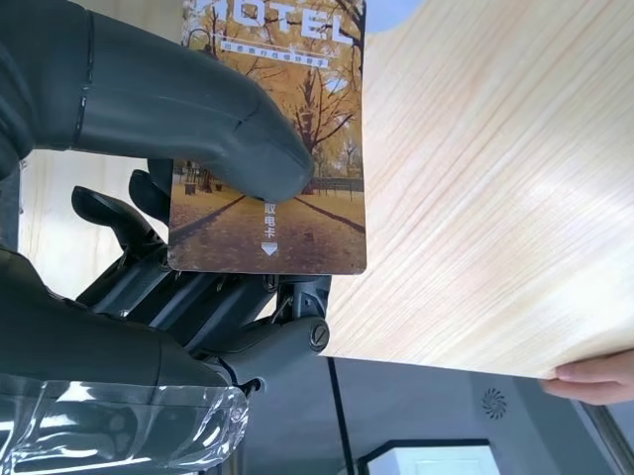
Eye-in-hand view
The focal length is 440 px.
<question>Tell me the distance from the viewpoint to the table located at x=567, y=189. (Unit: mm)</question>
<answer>Looks like 269 millimetres.</answer>
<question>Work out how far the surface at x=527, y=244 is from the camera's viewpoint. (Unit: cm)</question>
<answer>Estimated at 31 centimetres.</answer>
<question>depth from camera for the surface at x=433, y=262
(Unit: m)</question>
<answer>Its depth is about 0.31 metres.</answer>
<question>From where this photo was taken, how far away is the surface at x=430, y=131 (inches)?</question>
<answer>9 inches.</answer>
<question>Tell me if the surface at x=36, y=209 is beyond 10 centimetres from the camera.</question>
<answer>yep</answer>
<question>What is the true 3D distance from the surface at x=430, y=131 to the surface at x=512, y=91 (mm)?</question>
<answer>About 41 millimetres, straight-line.</answer>
